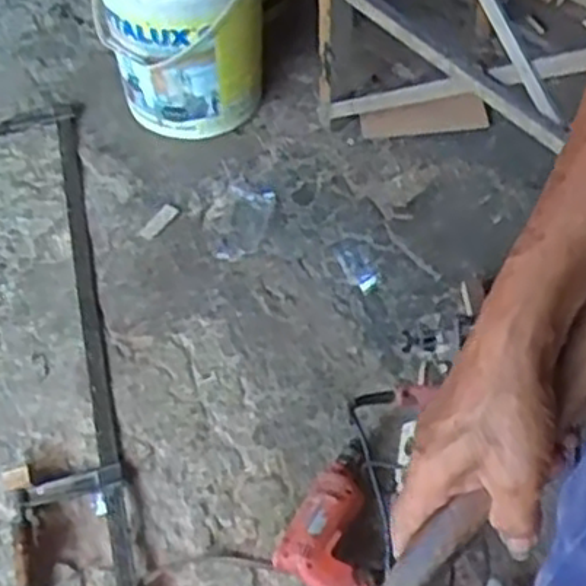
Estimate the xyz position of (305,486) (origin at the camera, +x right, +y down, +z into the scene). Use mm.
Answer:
(18, 276, 1342)

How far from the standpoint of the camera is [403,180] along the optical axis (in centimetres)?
166.9

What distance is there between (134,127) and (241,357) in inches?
21.65

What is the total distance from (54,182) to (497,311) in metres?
1.352

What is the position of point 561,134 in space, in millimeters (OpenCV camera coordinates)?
(360, -211, 1234)

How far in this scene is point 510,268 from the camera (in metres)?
0.461

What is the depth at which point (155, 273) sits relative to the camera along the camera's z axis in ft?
5.169

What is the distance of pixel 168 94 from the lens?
165.7 cm

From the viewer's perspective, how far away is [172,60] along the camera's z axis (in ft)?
5.190

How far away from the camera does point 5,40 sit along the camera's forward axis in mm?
1955

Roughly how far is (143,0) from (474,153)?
64.0 centimetres

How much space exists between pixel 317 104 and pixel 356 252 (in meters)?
0.402

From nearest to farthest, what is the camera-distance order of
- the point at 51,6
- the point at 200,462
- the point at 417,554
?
the point at 417,554 < the point at 200,462 < the point at 51,6

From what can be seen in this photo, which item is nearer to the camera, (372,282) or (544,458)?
(544,458)

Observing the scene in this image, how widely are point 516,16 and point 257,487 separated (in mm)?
1192

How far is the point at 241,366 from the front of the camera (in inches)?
57.46

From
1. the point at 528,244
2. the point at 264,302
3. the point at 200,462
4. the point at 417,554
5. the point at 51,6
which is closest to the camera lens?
the point at 528,244

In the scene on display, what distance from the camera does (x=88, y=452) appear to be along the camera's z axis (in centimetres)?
138.6

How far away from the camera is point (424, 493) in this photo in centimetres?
49.8

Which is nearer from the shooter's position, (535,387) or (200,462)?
(535,387)

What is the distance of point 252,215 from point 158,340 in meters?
0.292

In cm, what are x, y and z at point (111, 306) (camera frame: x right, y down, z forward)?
(-29.7, 2.3, 154.4)
